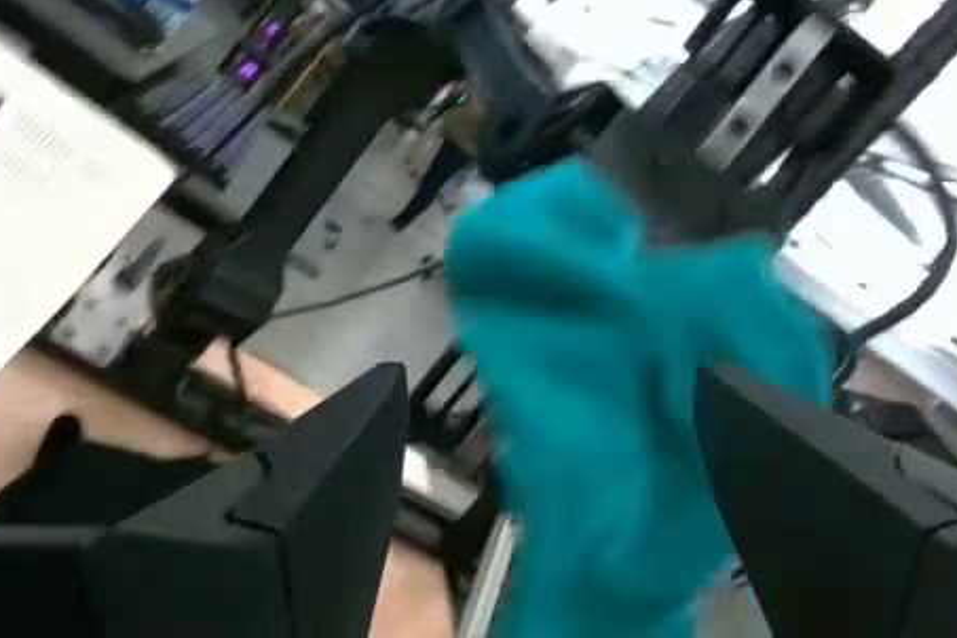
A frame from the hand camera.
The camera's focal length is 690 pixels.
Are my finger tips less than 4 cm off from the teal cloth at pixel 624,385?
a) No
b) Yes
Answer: b
